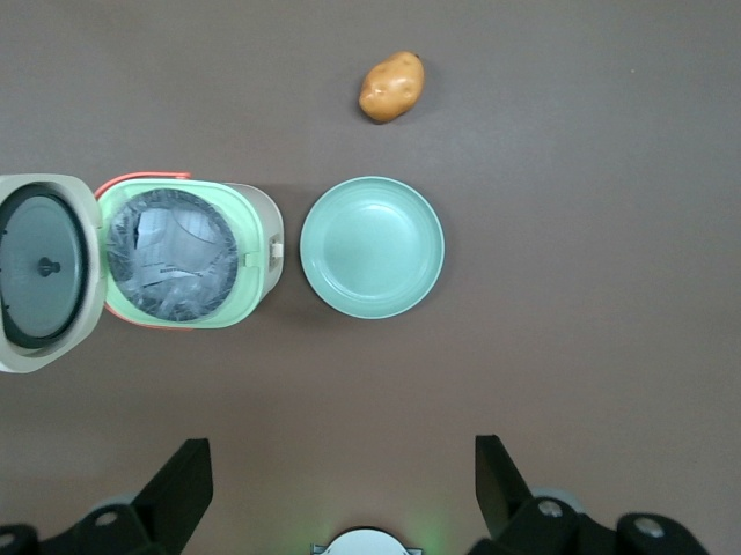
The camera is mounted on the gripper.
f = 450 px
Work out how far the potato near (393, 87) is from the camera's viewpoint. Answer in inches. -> 21.4 in.
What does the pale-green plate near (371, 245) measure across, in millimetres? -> 200 mm.
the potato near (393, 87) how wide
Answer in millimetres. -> 91 mm.
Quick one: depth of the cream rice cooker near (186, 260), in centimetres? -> 46.1 cm.
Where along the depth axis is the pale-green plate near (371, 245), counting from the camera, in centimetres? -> 63.1 cm.
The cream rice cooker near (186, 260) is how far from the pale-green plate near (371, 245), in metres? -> 0.256 m.
